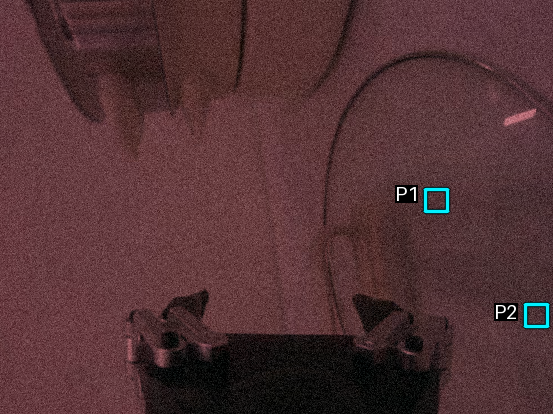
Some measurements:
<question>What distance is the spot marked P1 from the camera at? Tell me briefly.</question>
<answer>Depth: 23.4 centimetres.</answer>
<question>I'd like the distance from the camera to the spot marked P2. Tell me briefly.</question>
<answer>Estimated at 18.1 centimetres.</answer>
